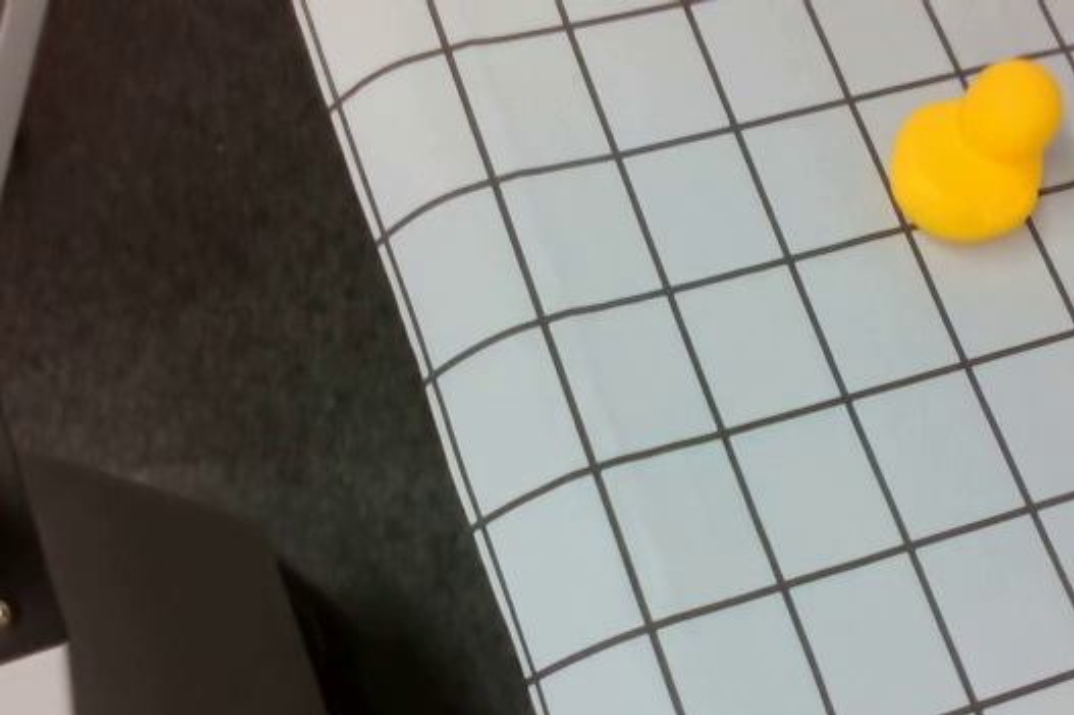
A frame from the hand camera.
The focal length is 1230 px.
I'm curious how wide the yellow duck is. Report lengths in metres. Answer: 0.044 m
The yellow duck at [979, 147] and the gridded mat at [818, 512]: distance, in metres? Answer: 0.122 m
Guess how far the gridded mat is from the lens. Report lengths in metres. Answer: 0.362 m
